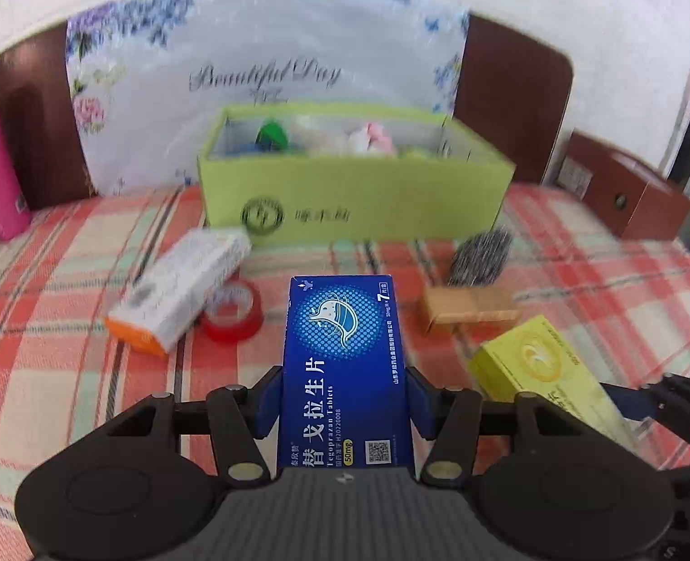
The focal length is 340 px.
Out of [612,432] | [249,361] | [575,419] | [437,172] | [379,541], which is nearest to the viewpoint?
[379,541]

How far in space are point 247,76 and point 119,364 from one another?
315 millimetres

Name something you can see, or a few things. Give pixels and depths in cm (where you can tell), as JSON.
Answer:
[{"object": "pink bottle", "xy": [2, 183]}, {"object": "steel scourer", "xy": [479, 255], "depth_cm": 26.6}, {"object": "blue tablet box", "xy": [344, 347], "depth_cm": 14.3}, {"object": "open green box", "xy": [358, 197], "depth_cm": 27.4}, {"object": "gold box", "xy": [469, 308], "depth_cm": 23.4}, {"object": "brown box", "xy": [630, 197]}]

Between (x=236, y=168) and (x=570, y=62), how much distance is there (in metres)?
0.512

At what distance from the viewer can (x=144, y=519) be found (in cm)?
4.0

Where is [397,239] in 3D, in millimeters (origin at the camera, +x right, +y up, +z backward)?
(50, 39, -317)

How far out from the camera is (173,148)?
0.350 metres

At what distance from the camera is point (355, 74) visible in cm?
33.9

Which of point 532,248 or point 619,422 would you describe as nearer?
point 619,422

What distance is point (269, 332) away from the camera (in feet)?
0.756

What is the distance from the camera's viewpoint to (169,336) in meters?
0.184

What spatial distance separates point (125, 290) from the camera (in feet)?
0.784

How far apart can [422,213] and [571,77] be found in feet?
1.279

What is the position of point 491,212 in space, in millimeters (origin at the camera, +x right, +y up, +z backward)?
(146, 69, -309)

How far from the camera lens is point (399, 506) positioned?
0.050 meters

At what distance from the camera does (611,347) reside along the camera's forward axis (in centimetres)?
25.1

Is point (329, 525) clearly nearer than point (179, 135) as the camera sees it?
Yes

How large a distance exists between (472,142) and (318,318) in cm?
29.5
